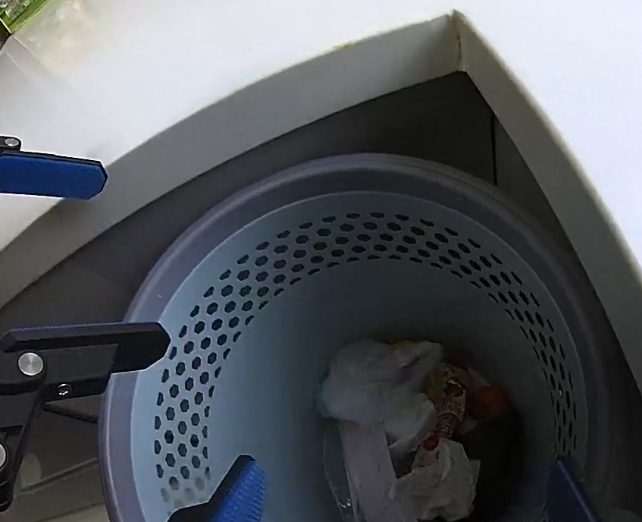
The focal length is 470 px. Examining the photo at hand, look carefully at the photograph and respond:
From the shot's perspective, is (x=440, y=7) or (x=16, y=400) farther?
(x=440, y=7)

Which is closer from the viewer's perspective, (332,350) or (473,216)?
(473,216)

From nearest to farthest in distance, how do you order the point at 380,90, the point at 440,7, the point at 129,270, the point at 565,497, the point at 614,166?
1. the point at 565,497
2. the point at 614,166
3. the point at 440,7
4. the point at 380,90
5. the point at 129,270

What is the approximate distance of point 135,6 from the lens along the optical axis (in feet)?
1.046

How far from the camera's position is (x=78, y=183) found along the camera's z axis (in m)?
0.187

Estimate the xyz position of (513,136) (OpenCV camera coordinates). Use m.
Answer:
(0.074, -0.053, 0.172)

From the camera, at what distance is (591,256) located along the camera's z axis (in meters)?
0.132

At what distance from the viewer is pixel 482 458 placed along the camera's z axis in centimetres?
33.9

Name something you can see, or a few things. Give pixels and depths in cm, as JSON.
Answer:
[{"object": "printed wrapper", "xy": [446, 404], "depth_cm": 36.6}]

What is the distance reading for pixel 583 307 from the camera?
16.3 cm

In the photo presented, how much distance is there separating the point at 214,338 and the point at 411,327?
0.169m

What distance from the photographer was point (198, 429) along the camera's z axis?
0.291 meters

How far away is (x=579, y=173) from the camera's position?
0.123 meters

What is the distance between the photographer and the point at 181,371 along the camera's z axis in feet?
0.926

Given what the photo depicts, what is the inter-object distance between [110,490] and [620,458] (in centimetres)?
24.4

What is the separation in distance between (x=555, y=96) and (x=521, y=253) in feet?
0.261

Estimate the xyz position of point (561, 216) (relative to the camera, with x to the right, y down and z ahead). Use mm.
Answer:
(85, -19, 151)

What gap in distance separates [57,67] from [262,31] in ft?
0.756
